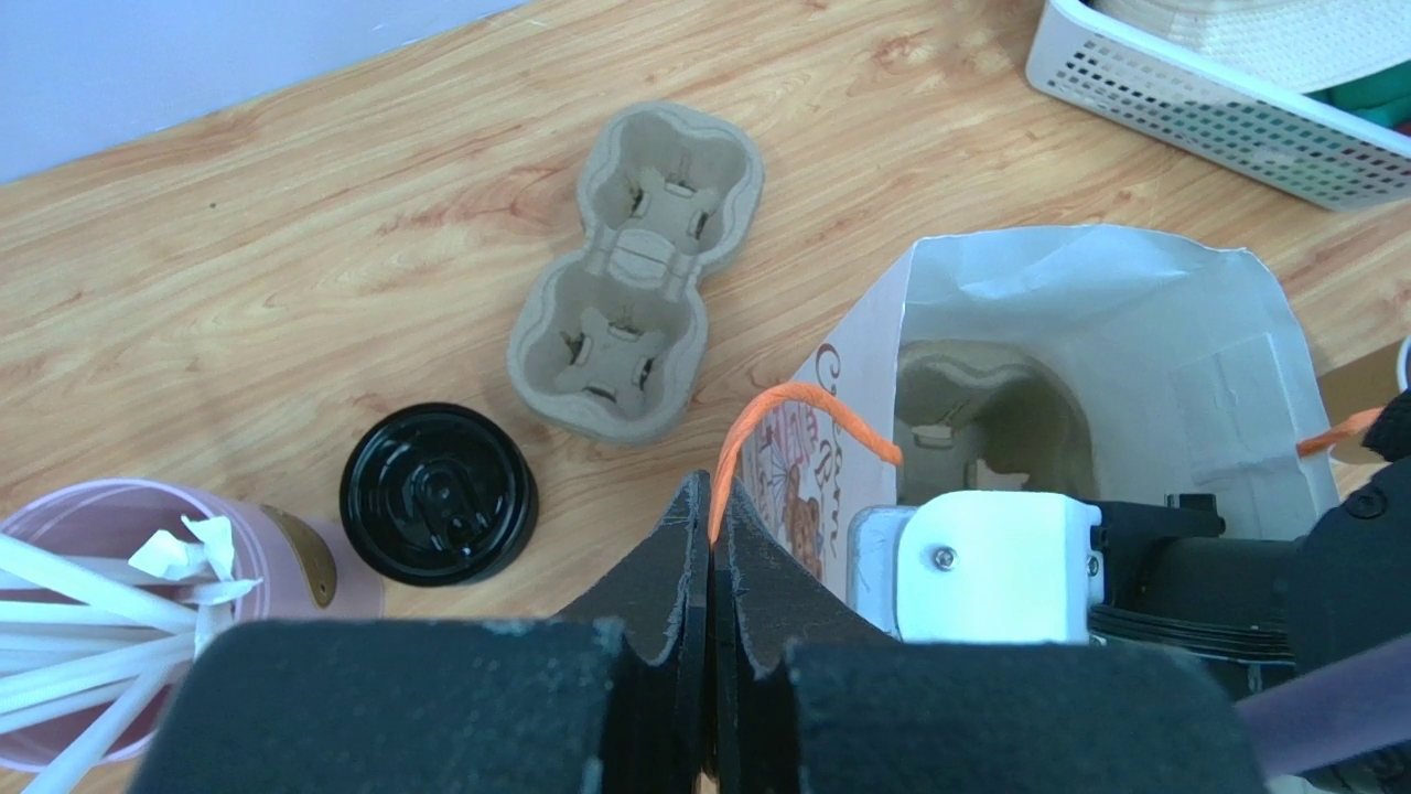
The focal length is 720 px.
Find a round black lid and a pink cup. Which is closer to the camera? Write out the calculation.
Round black lid: pixel (438, 494), depth ~ 36.2 cm
Pink cup: pixel (95, 519), depth ~ 28.9 cm
Depths: 28.9 < 36.2
Answer: pink cup
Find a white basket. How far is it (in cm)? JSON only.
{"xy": [1115, 70], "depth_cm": 49.1}
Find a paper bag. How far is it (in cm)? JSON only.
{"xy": [1149, 315], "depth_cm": 23.7}
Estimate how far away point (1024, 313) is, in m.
0.246
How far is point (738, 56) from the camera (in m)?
0.538
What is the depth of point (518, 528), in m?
0.367
